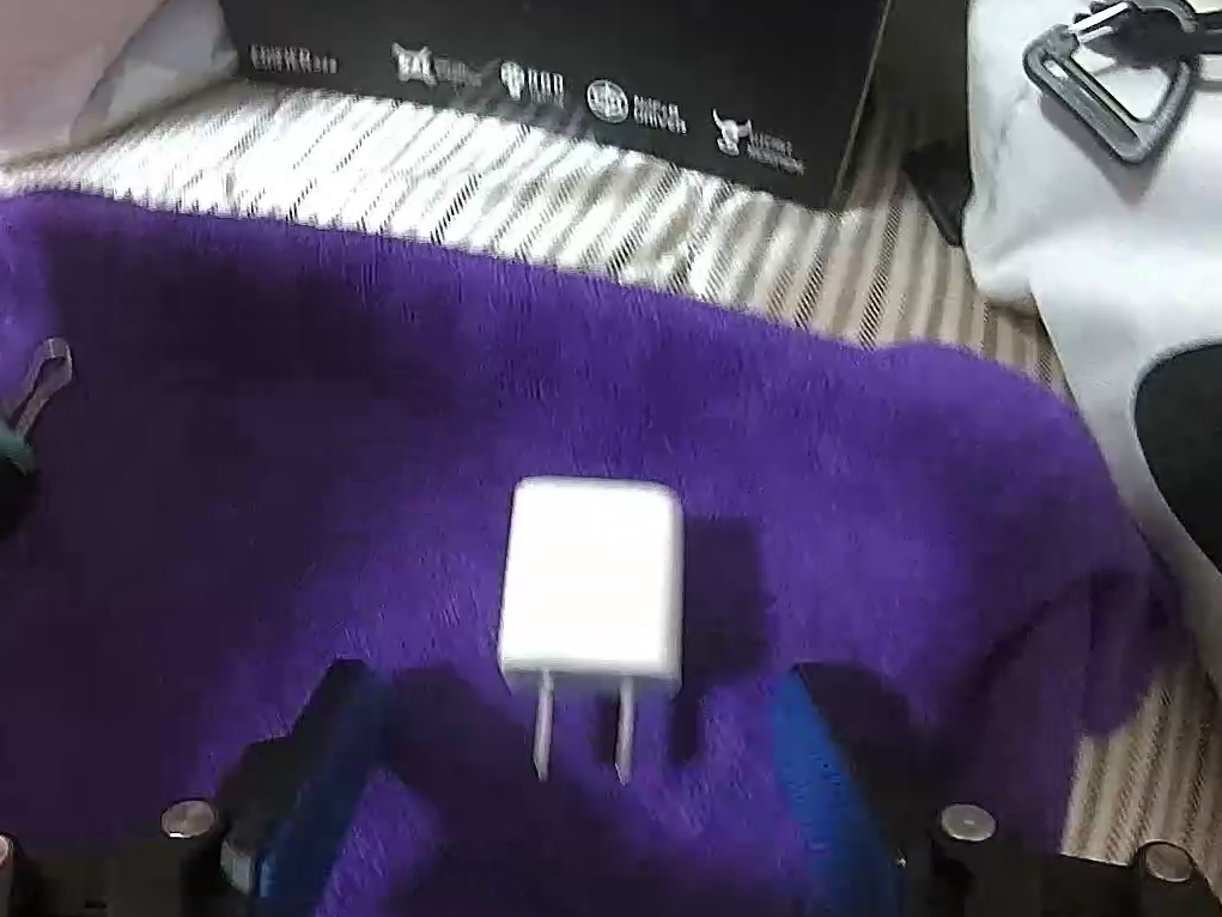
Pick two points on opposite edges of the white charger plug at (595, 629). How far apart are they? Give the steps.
Actual span ≈ 2.6 cm
Endpoints: (501, 624), (680, 635)
Span in the image = √((680 − 501)² + (635 − 624)²) = 179 px
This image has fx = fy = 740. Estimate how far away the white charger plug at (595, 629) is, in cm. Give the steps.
Distance = focal length × actual span / span in the image = 740 × 2.6 / 179 = 10.7 cm
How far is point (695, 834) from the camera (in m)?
0.112
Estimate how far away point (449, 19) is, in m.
0.173
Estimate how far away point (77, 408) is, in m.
0.155
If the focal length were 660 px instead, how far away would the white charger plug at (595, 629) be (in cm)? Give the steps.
Distance = focal length × actual span / span in the image = 660 × 2.6 / 179 = 9.6 cm
